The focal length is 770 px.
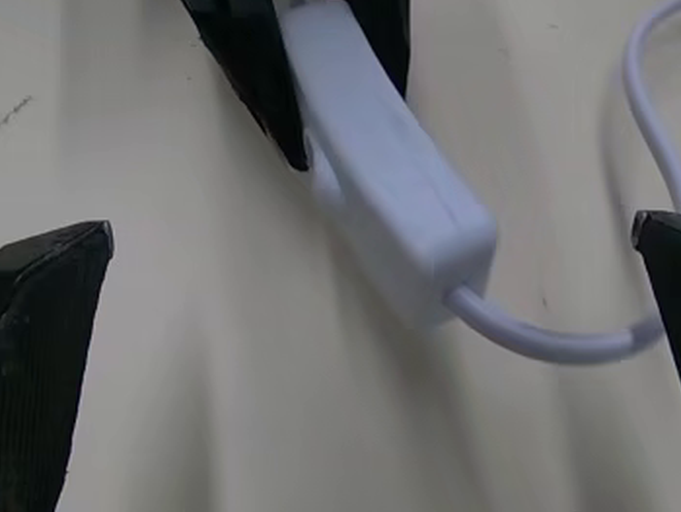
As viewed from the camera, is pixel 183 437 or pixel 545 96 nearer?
pixel 183 437

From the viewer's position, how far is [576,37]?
207mm

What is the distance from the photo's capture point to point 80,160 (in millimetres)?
180

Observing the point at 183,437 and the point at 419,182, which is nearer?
the point at 419,182

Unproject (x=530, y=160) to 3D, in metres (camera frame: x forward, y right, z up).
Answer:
(0.193, 0.047, 0.024)

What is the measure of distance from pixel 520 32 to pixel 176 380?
0.128 m

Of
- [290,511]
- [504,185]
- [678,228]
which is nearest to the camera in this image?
[678,228]

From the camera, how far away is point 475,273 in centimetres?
11.4

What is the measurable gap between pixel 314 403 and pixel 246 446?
17 millimetres

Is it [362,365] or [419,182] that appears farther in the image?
[362,365]

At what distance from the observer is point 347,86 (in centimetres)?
11.7

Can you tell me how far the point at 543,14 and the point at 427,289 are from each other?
0.129 m

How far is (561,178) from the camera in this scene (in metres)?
0.192

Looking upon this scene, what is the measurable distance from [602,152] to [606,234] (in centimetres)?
2.2

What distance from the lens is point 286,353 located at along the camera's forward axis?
170 millimetres

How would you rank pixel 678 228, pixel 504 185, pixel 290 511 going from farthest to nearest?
pixel 504 185 → pixel 290 511 → pixel 678 228

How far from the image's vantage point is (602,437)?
17.1cm

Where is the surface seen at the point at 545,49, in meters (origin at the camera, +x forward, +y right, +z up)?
(0.205, 0.055, 0.056)

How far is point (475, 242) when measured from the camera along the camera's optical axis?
0.109m

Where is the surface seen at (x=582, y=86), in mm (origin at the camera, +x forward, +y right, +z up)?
(202, 64, 45)

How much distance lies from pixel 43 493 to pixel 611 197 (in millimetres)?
153

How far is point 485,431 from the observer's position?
0.169m
